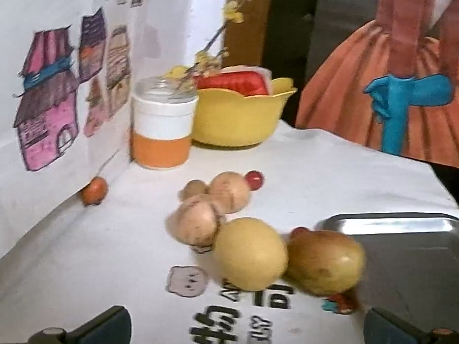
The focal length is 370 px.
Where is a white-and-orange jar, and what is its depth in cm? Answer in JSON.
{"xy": [161, 129], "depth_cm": 42.5}
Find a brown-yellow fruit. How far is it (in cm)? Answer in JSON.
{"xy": [325, 263], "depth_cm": 27.0}
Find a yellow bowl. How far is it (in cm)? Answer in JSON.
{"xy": [241, 114], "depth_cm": 48.9}
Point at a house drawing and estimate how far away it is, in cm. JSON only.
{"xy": [48, 101], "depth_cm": 24.5}
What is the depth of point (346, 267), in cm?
27.0
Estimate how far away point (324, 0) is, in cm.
73.9
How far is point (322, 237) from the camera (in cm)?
28.2
